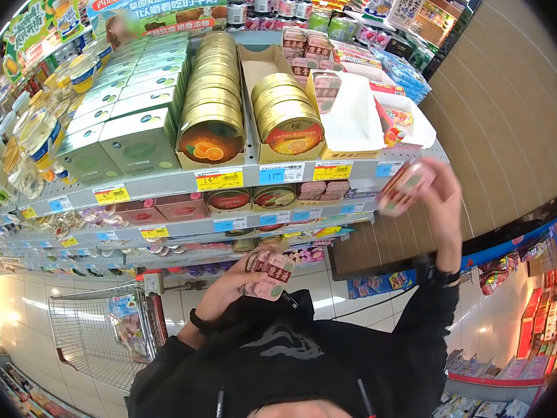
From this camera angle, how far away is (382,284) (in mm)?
1198

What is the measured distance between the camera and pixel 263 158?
0.33 metres

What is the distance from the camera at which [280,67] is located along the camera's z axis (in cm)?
47.3

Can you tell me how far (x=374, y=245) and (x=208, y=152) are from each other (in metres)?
1.08

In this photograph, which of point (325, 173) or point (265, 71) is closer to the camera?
point (325, 173)

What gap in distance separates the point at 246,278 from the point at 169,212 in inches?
8.86

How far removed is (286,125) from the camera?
27.6 cm

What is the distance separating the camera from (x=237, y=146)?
0.989 ft

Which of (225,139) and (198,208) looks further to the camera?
(198,208)

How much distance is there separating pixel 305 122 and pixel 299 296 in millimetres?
509

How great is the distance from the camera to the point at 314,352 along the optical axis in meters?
0.30

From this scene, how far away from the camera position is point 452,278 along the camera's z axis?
288 mm

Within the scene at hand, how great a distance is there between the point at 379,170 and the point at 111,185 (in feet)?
1.73

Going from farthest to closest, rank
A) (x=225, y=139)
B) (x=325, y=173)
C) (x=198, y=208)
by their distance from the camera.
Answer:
1. (x=198, y=208)
2. (x=325, y=173)
3. (x=225, y=139)

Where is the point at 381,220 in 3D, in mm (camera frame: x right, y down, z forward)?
(551, 63, 1048)

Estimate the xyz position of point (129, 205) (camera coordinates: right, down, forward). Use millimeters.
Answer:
(-322, -7, 379)

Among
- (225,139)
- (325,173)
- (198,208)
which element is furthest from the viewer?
(198,208)

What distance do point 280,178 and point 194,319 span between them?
0.35 meters

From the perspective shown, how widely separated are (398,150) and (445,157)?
0.21 meters

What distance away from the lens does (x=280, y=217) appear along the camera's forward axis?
557 mm

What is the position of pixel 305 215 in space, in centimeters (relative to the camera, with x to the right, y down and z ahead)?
(7.2, 1.9, 57.7)

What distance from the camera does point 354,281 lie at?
1.56 metres
